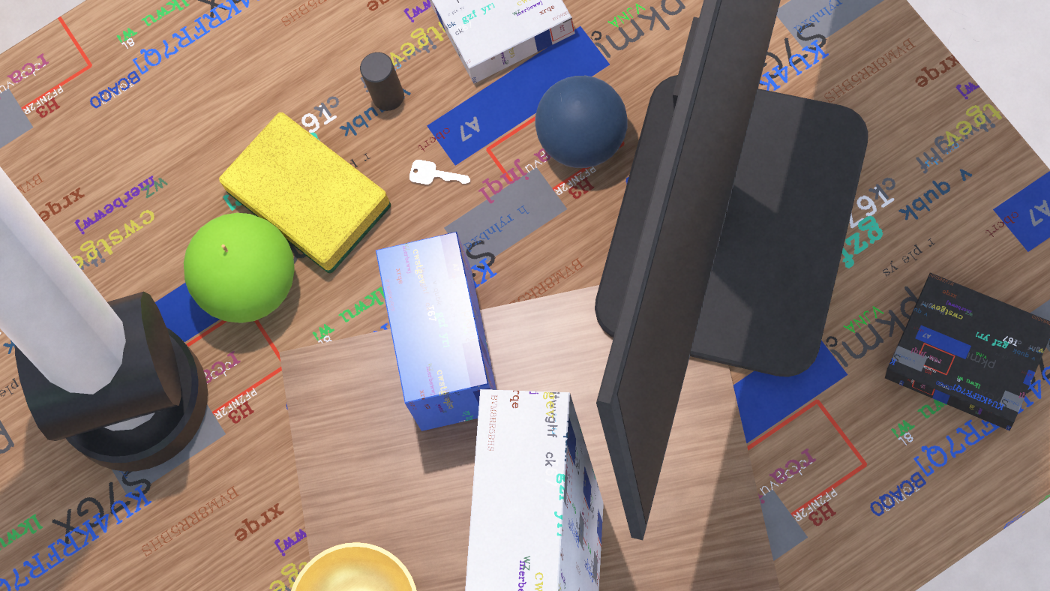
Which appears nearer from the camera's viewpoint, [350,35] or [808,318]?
[808,318]

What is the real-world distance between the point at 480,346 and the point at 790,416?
0.236 metres

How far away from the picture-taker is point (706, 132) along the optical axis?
1121 mm

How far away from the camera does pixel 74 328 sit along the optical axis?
4.202ft

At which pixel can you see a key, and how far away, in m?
(431, 173), 1.514 m

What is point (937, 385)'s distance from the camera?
1.395 m

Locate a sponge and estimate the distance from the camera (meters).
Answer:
(305, 192), 1.494 meters

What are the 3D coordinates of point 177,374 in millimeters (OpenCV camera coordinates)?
(-255, 58, 1426)

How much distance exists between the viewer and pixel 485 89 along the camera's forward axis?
1536 millimetres

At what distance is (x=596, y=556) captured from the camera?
1.367 metres

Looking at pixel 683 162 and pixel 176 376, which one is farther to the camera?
pixel 176 376

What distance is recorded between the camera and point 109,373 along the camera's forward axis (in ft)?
4.424

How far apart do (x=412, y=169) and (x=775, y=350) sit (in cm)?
31.8

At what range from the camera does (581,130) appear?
1.446m

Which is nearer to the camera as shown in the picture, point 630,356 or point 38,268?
point 630,356

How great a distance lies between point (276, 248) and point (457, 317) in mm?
155

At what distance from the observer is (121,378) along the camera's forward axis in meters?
1.355

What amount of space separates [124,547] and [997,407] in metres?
0.647

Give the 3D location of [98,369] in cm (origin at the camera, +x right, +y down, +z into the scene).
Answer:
(-29.2, 5.1, 133.3)
